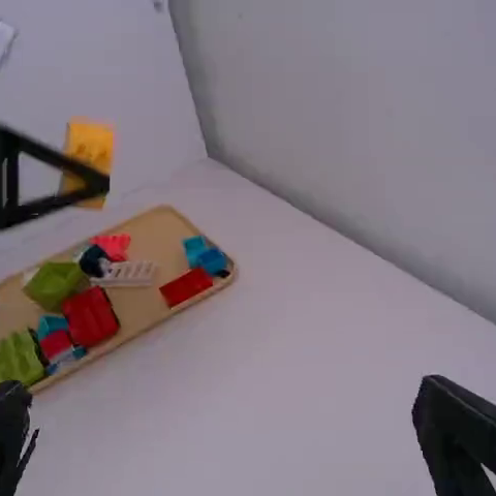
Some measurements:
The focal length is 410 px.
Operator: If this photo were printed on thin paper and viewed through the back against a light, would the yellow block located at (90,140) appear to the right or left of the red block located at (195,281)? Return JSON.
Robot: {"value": "right"}
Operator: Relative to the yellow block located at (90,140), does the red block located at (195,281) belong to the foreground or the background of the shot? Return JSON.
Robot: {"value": "the background"}
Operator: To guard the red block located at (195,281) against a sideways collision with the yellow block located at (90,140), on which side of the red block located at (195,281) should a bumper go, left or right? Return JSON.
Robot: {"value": "left"}
